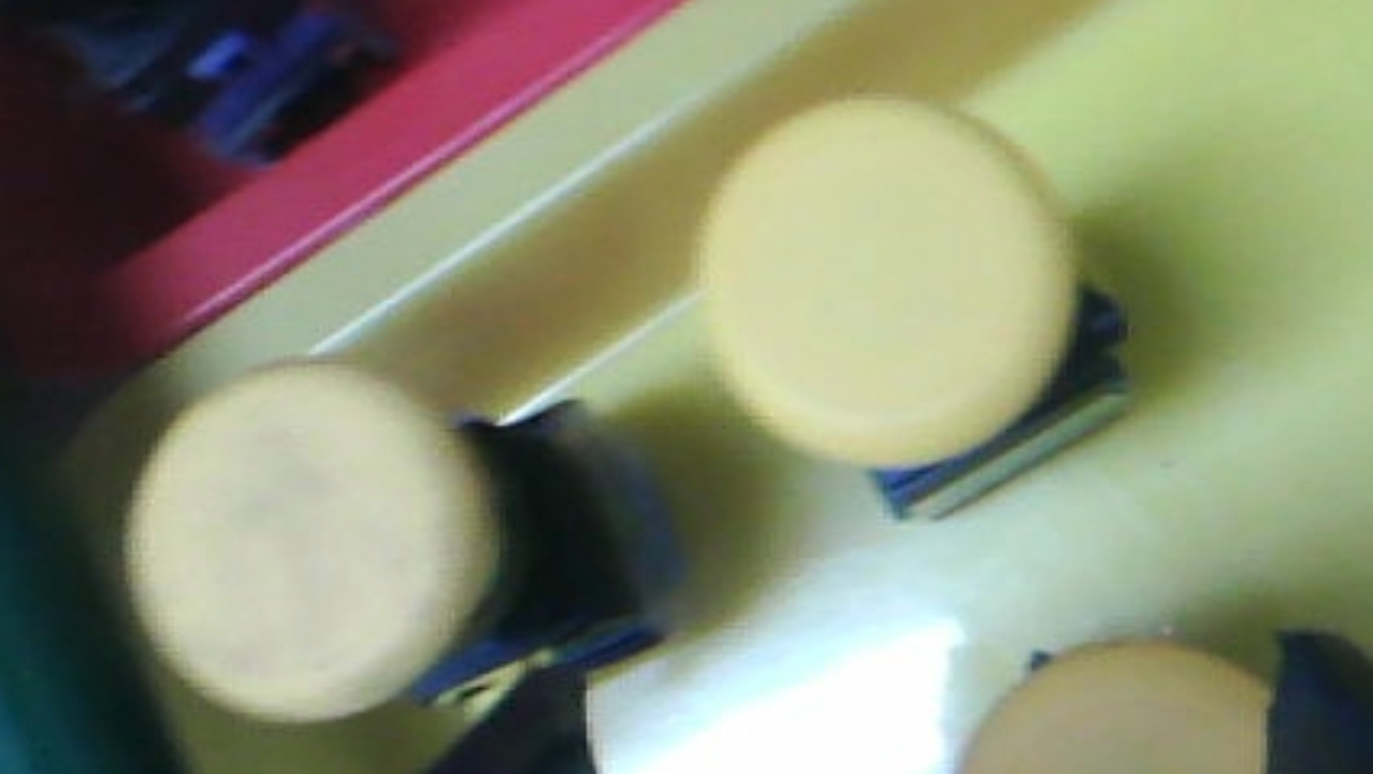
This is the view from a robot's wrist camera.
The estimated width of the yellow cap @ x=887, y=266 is 3.8 centimetres.
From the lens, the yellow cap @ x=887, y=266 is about 15.8 centimetres away.
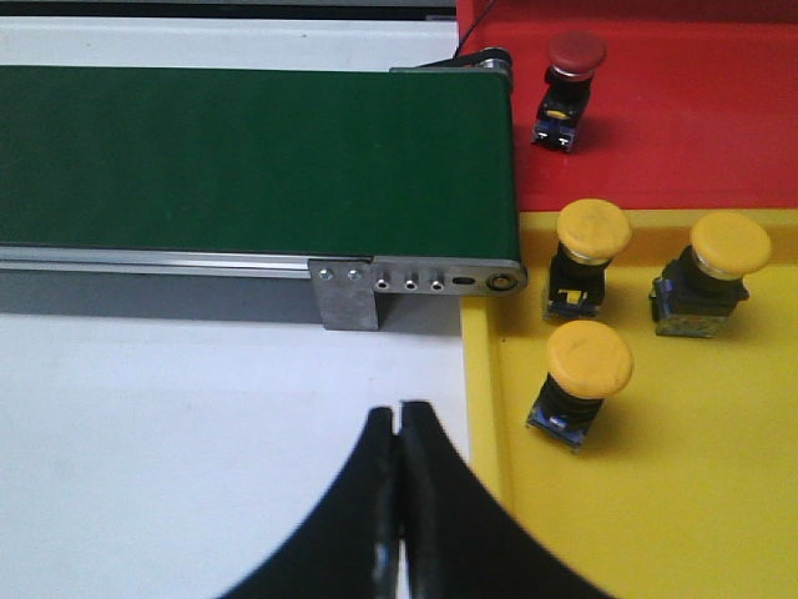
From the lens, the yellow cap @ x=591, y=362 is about 27.1 centimetres away.
